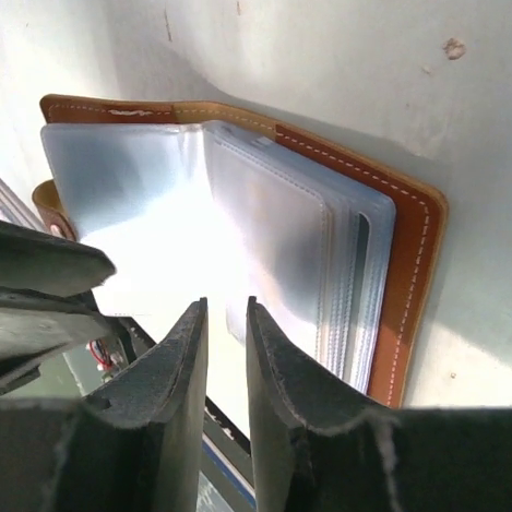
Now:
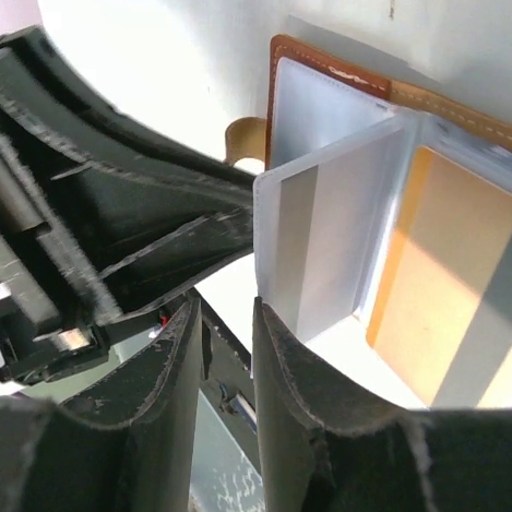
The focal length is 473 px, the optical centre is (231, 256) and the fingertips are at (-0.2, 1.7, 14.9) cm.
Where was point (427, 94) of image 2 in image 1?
[208, 104]
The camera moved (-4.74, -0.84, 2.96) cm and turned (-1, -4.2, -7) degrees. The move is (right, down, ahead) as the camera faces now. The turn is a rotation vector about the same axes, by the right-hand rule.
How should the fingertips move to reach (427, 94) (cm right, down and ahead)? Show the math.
Match in image 1: (208, 104)
Lens distortion: small
Corrected for the turn = (208, 104) rotated by (1, 4.2, 7) degrees = (262, 95)
Disparity in x = 262 - 427 = -165 px
Pixels from centre = 262 - 231 = 31 px
Depth = (focal length * move right - pixels from centre * move ahead) / disparity = (473 * (-4.74) - 31 * 2.96) / (-165) = (-2242.02 - 91.76) / (-165) = -2333.78 / (-165) = 14.1 cm
Right of the camera = (x - centre x) * depth / focal length = (427 - 231) * 14.1 / 473 = 5.8 cm
Down from the camera = (y - centre y) * depth / focal length = (94 - 256) * 14.1 / 473 = -4.8 cm
From the fingertips = (right, down, depth) - fingertips = (5.8, -4.8, 14.1) - (-0.2, 1.7, 14.9) = (6.0, -6.5, -0.8) cm
Would closing now pinch that exact spot? no
